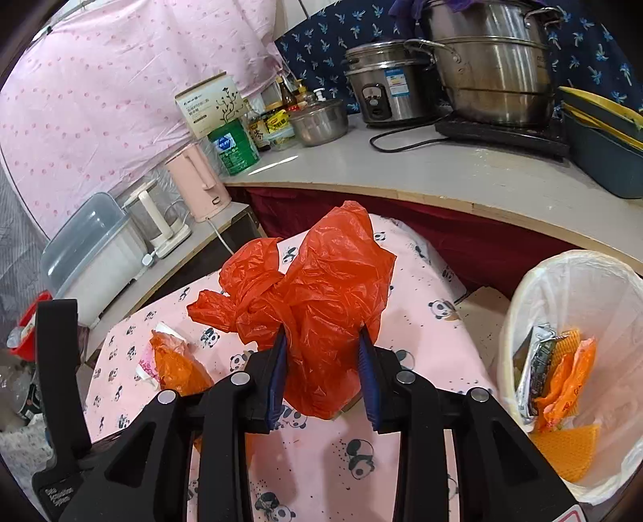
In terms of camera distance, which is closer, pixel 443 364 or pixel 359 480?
pixel 359 480

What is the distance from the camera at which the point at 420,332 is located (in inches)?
7.88

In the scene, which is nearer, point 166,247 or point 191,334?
point 191,334

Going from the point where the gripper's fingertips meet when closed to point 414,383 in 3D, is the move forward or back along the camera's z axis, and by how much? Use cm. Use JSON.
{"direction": "back", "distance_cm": 5.6}

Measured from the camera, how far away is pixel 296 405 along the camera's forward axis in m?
0.124

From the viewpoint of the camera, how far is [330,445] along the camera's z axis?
0.526 ft

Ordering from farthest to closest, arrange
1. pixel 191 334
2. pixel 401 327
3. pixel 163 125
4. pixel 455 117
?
pixel 163 125
pixel 455 117
pixel 191 334
pixel 401 327

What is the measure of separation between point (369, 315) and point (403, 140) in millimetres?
510

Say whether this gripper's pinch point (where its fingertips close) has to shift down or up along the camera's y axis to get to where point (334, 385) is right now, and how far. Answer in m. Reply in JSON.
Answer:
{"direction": "down", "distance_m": 0.024}

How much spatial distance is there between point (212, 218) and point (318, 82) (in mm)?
796

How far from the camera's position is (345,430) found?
0.546ft

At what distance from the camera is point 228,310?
0.501 feet

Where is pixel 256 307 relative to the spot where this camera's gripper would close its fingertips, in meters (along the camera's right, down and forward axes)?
(-0.040, -0.015, 0.010)

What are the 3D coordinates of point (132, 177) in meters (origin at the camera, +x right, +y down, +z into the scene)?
(-0.701, -0.338, 0.666)

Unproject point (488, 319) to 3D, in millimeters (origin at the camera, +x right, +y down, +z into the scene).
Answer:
(333, 101, 418)

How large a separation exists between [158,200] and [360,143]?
610 millimetres

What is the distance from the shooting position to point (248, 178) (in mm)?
683

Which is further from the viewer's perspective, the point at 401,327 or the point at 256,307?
the point at 401,327

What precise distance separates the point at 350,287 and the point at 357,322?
0.060ft

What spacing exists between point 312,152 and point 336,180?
0.894ft

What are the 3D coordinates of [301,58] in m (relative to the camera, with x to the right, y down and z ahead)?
(-0.099, -0.966, 0.826)

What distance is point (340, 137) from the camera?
0.671 m

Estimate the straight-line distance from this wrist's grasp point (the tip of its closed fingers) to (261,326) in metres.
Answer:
0.037

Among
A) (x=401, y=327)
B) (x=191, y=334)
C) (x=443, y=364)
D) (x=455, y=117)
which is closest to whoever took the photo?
(x=443, y=364)

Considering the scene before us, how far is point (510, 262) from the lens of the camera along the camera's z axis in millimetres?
339

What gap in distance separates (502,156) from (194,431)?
50.8cm

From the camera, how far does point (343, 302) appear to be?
124 mm
